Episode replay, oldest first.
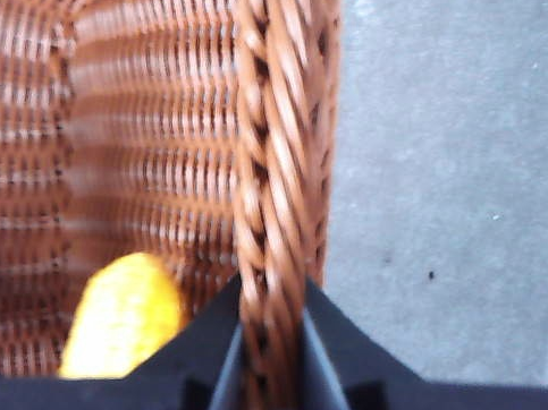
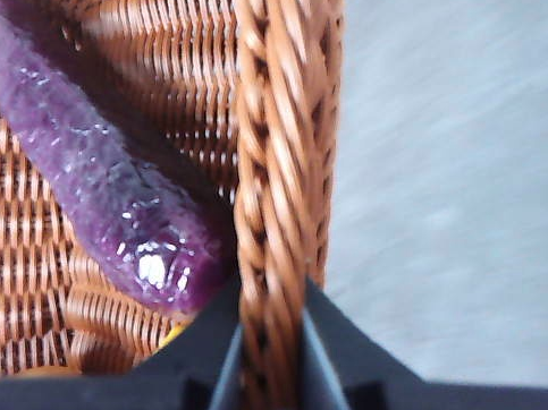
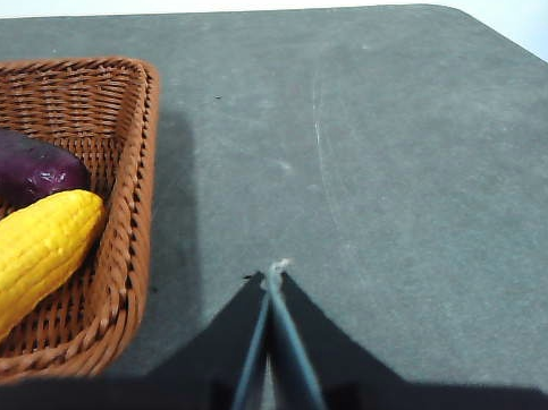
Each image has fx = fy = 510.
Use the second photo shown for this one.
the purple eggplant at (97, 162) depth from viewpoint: 15cm.
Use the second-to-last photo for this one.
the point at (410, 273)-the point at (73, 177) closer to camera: The point at (73, 177).
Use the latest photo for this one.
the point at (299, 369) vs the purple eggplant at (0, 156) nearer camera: The point at (299, 369).
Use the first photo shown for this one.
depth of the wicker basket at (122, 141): 21cm.
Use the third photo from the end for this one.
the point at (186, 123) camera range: 19cm.
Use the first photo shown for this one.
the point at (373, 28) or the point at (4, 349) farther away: The point at (373, 28).
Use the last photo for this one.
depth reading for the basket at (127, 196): 25cm.
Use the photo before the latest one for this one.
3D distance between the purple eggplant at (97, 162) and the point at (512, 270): 24cm.
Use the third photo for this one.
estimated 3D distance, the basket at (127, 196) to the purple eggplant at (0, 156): 10cm.
